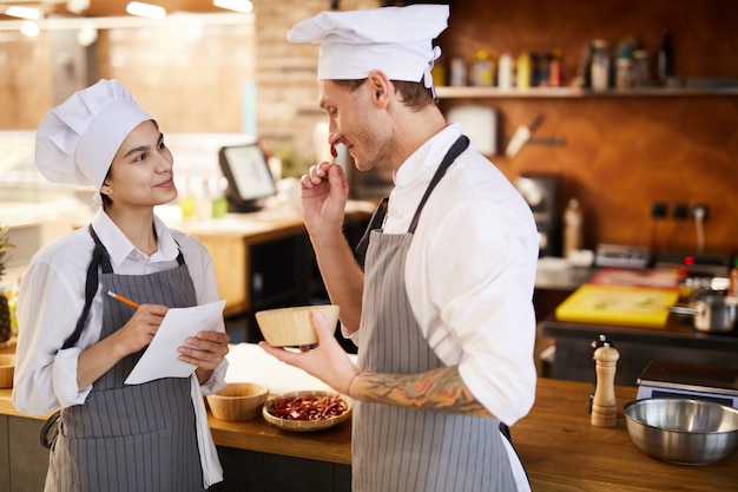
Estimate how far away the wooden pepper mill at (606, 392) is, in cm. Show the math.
Opposite edges: (606, 346), (603, 426)
True span ~ 20.6 cm
Apparent span = sqrt((606 - 603)**2 + (426 - 346)**2) = 80 px
Focal length ~ 870 px
Depth = focal length * true span / apparent span = 870 * 20.6 / 80 = 224.0 cm
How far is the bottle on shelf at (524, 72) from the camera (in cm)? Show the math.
Opposite edges: (523, 51), (523, 89)
True span ~ 25.6 cm
Apparent span = 89 - 51 = 38 px
Depth = focal length * true span / apparent span = 870 * 25.6 / 38 = 586.1 cm
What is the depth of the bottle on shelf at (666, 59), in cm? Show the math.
Opposite edges: (664, 31), (664, 82)
True span ~ 33.0 cm
Apparent span = 82 - 31 = 51 px
Depth = focal length * true span / apparent span = 870 * 33.0 / 51 = 562.9 cm
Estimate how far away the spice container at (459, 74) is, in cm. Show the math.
Opposite edges: (458, 57), (458, 87)
True span ~ 20.7 cm
Apparent span = 87 - 57 = 30 px
Depth = focal length * true span / apparent span = 870 * 20.7 / 30 = 600.3 cm
